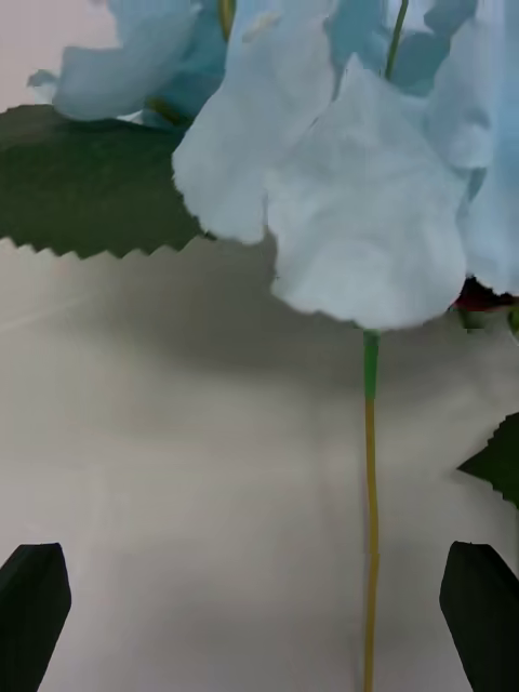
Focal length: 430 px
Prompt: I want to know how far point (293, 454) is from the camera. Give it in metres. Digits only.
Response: 0.167

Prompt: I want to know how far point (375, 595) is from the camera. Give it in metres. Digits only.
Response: 0.170

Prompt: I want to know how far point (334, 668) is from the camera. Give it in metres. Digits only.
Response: 0.166

